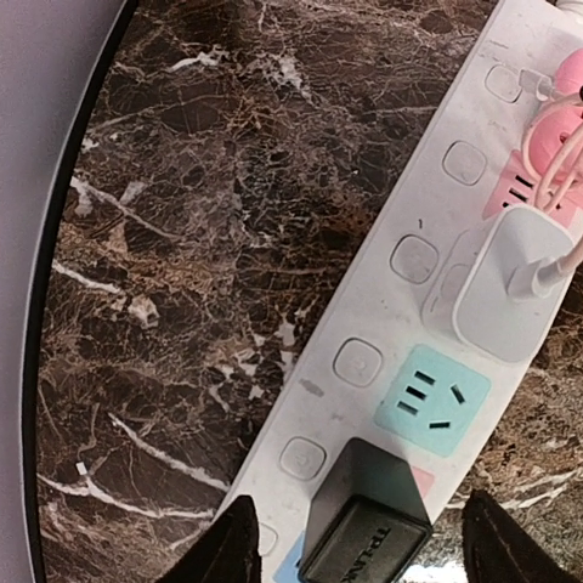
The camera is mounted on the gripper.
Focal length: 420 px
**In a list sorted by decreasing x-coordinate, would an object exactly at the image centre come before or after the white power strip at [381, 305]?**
After

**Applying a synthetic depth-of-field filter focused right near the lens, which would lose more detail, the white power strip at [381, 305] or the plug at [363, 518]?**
The white power strip

